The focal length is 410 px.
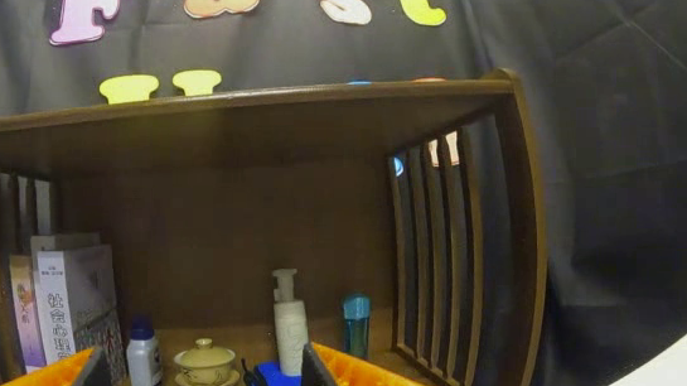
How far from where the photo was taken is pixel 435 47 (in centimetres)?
142.2

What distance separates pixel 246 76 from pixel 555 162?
0.994 meters

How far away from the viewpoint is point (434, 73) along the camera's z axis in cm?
139.4

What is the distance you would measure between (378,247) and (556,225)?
2.290 feet

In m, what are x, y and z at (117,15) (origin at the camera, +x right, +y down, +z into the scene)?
(-0.735, -0.718, 1.149)

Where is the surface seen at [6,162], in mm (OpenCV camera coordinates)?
(-362, -37, 341)

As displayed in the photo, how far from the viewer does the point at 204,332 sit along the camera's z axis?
0.600 m

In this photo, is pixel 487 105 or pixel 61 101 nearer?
pixel 487 105

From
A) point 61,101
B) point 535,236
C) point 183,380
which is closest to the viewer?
point 535,236

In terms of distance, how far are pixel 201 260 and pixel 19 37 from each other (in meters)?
1.162

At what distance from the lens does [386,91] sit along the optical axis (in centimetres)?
30.7

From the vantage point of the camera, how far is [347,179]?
68.7 cm

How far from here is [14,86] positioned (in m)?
0.949

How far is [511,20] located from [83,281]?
144.3 cm

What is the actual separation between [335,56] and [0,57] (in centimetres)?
114.0

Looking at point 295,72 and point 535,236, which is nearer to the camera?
point 535,236

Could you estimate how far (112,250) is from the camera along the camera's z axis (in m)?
0.564

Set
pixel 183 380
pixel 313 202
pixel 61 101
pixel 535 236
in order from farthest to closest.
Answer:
1. pixel 61 101
2. pixel 313 202
3. pixel 183 380
4. pixel 535 236

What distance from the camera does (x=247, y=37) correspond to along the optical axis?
1.258 m

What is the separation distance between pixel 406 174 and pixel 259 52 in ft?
2.863

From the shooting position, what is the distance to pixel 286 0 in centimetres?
133.1

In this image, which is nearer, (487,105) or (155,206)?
(487,105)

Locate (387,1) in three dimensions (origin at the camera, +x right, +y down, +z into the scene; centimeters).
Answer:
(22.2, -81.1, 142.6)
